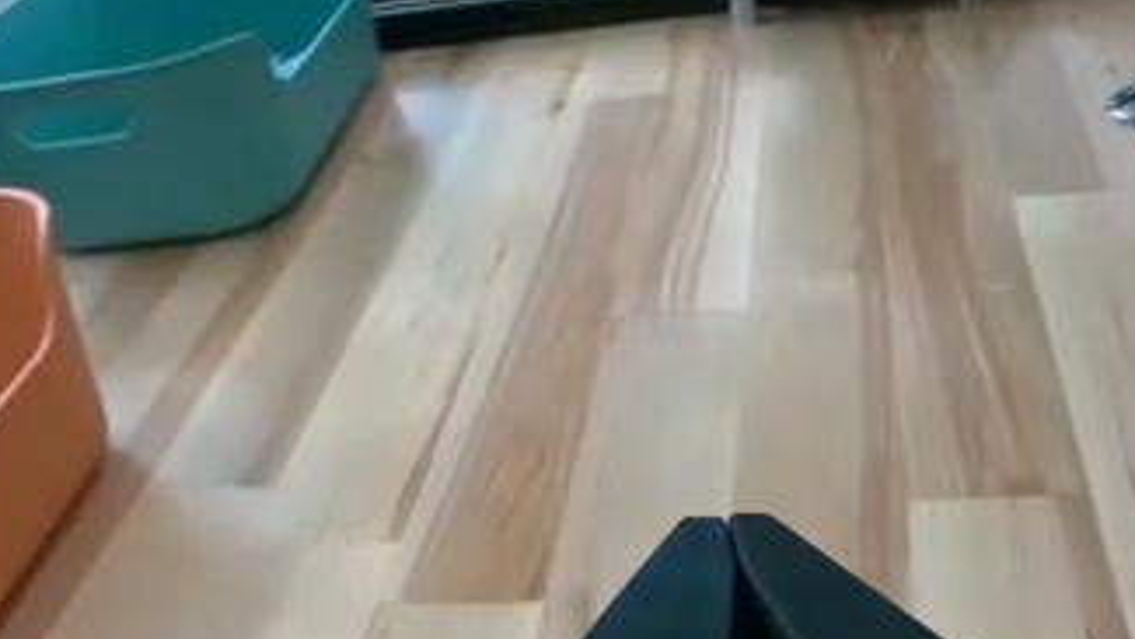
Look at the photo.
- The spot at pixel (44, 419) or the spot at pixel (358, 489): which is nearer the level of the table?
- The spot at pixel (358, 489).
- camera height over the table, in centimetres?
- 20.7 cm.
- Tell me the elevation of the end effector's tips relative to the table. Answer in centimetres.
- 12.4 cm.
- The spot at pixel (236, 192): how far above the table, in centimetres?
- 1.8 cm.
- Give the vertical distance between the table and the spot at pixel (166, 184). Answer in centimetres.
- 2.9 cm.
